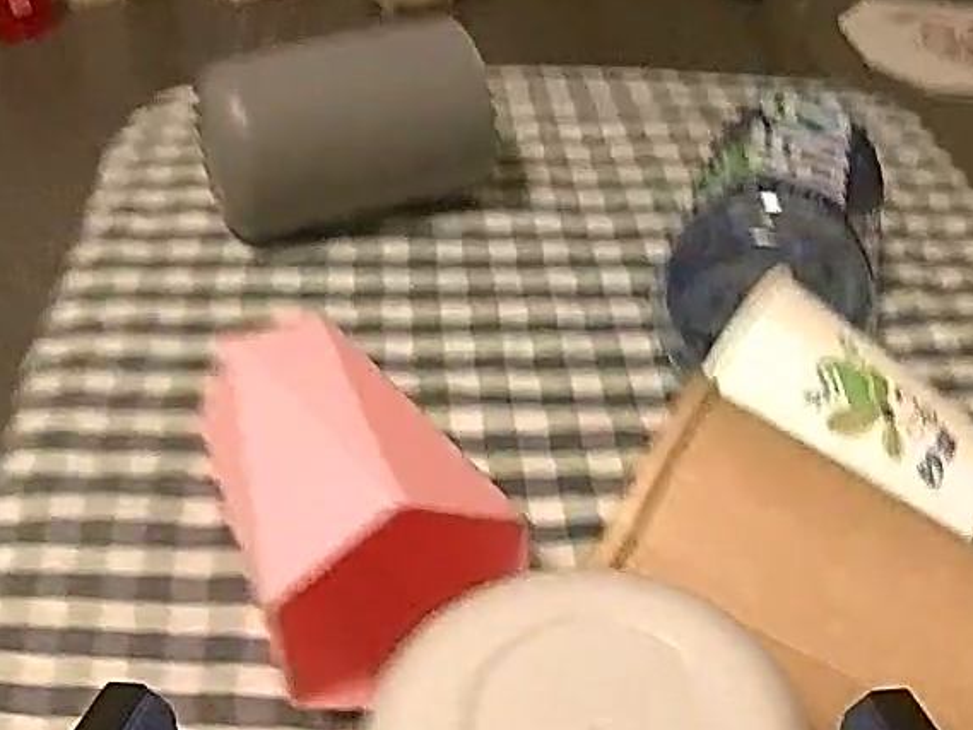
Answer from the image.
In the camera image, which way does the gripper travel when it goes straight from the pink cup at pixel (358, 512) over to the white printed cup at pixel (860, 417): left or right? Answer: right
Seen from the camera, is the motion left or right when the hand shifts sideways from where the blue bottle at pixel (775, 231) is to where the pink cup at pixel (358, 512) is? Answer: left
Treating the picture as a map oriented with north at the top, which is further south: the brown paper cup at pixel (825, 571) or the blue bottle at pixel (775, 231)? Answer: the brown paper cup
Towing the brown paper cup at pixel (825, 571) and the grey cup at pixel (347, 127) away from the lens together, is the brown paper cup at pixel (825, 571) the trailing one? Answer: yes
Suppose the brown paper cup at pixel (825, 571) was accidentally set down in the grey cup at pixel (347, 127)'s spot. To return it, should it go left or right in this view? Answer: right
Suppose I rotate this shot 90° counterclockwise to make it portrait. Will the blue bottle at pixel (775, 231) sit higher or lower in the frame than the grey cup at pixel (347, 127)? Answer: higher
